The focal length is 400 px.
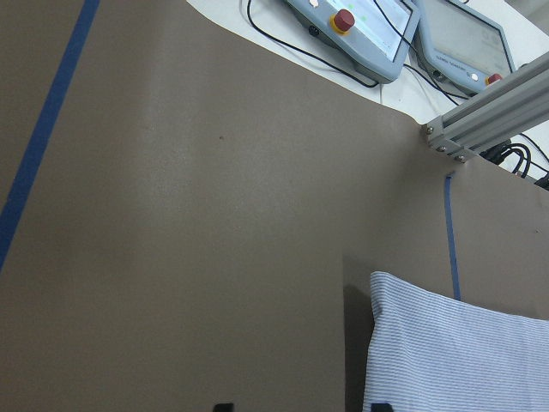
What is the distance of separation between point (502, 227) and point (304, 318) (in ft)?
1.075

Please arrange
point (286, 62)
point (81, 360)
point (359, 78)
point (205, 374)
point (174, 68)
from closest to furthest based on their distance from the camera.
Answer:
point (81, 360), point (205, 374), point (174, 68), point (286, 62), point (359, 78)

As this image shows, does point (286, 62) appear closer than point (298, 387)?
No

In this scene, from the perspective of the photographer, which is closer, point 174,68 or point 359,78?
point 174,68

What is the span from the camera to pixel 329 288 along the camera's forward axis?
0.335m

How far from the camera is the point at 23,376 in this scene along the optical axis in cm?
21.4

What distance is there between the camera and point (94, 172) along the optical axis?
268 millimetres

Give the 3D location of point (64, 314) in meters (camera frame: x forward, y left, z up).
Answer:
(0.233, 0.123, -0.062)

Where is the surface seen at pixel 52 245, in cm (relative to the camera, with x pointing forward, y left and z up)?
(24.1, 13.5, -2.2)

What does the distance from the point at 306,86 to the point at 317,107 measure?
0.025 metres

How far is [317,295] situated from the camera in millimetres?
327

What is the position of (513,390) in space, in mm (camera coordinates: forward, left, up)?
(402, -242, -185)

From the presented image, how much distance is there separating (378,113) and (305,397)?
0.994 feet

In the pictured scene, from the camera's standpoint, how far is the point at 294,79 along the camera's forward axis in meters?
0.396

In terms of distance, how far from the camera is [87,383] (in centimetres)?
22.7

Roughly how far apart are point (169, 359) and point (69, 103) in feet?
0.608

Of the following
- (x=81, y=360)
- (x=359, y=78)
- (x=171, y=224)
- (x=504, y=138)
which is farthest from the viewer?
(x=359, y=78)

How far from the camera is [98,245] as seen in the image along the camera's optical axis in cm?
25.5

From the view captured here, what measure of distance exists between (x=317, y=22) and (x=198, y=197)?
0.393 meters

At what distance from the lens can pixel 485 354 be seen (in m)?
0.400

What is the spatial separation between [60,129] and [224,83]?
0.141 meters

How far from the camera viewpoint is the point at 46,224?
24.4 cm

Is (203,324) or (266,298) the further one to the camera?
(266,298)
